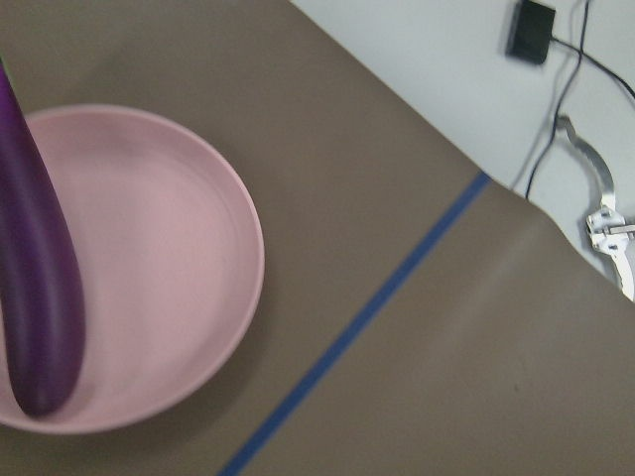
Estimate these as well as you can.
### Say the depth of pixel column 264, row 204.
10.8 inches

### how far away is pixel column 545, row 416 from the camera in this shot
11.0 inches

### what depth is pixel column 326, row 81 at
11.7 inches

